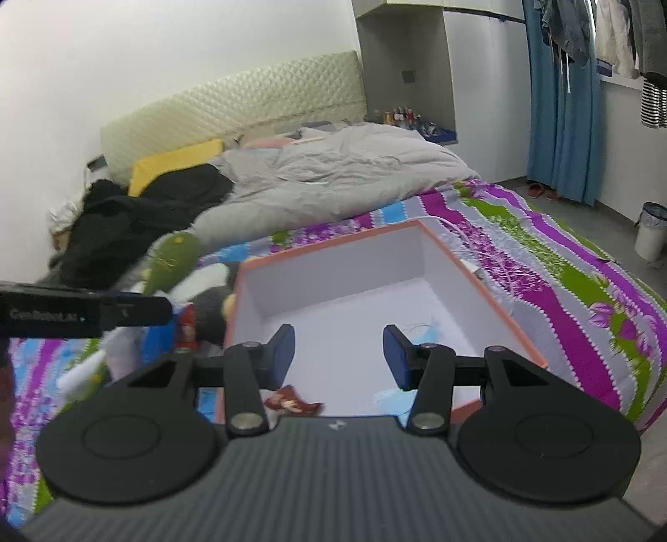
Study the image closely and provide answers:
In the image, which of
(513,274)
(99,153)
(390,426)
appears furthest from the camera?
(99,153)

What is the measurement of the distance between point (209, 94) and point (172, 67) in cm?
36.2

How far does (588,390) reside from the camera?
0.28 meters

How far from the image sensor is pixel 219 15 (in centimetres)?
142.5

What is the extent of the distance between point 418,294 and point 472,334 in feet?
0.49

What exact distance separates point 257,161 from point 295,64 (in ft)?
3.26

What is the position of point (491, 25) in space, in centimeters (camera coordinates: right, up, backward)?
(96.9, 147.8, -136.9)

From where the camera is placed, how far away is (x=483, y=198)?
76.9cm

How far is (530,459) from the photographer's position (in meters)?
0.04

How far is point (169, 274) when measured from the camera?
483 millimetres

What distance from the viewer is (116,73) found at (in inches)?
54.77

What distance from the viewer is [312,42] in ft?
5.47

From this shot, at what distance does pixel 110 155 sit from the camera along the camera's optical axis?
5.203 feet

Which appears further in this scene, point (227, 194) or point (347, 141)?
point (347, 141)

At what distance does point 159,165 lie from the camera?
159.8 centimetres

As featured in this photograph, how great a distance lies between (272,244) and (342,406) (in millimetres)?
456

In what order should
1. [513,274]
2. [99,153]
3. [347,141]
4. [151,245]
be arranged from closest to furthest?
[513,274], [151,245], [347,141], [99,153]

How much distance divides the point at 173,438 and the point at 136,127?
2176 millimetres

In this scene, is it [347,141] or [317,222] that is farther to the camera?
[347,141]

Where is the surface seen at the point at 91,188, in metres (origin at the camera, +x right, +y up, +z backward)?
(-1.622, 0.454, -1.518)

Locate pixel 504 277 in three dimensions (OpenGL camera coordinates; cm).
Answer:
(29.9, -3.5, -50.1)

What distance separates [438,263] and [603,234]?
69.46 inches

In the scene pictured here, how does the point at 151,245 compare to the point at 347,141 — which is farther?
the point at 347,141
